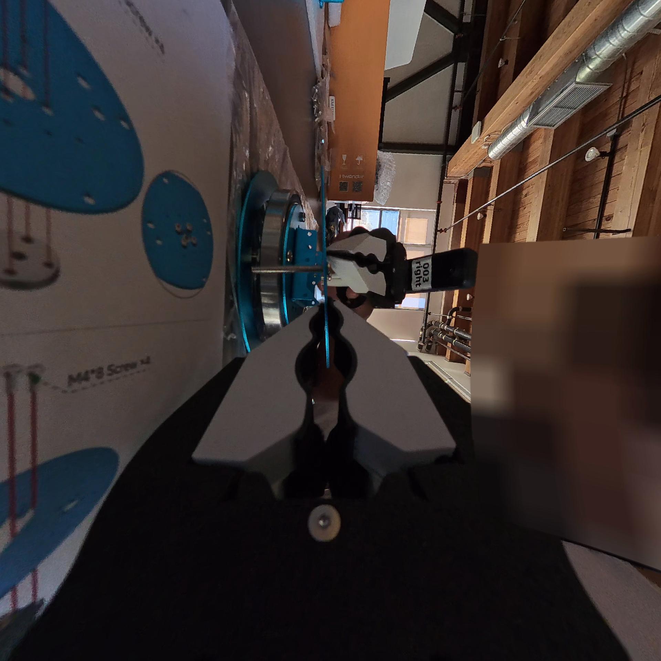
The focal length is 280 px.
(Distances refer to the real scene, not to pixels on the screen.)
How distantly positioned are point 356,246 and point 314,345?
18.2cm

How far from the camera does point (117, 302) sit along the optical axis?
0.205 feet

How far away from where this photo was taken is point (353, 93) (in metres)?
0.440

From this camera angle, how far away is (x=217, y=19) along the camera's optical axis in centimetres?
9.7

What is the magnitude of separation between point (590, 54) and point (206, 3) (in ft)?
13.264

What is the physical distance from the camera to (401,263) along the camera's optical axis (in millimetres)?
345

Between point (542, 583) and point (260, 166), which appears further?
point (260, 166)

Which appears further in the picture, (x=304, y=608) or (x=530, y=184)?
(x=530, y=184)

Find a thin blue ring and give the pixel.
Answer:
[327,343]

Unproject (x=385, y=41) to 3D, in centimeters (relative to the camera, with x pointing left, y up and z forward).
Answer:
(-8.2, 42.8, 41.0)

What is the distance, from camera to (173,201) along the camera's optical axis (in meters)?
0.079

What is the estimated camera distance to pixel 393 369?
0.091 metres

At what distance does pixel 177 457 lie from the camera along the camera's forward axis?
0.211 feet

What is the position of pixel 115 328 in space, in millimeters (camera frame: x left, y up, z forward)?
(48, 1, 62)

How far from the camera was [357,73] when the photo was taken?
0.429 m

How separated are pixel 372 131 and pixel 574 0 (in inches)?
201.85

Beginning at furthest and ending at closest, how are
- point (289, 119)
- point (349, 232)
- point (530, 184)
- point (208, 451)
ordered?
point (530, 184) → point (349, 232) → point (289, 119) → point (208, 451)

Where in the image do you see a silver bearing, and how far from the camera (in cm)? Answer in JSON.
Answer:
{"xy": [275, 257], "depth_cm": 13.6}
